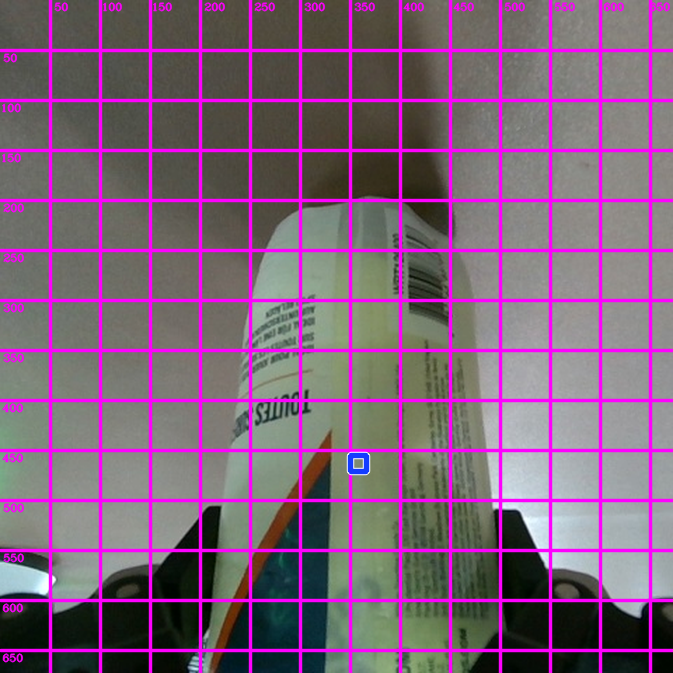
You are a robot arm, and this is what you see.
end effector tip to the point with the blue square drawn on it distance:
6.4 centimeters.
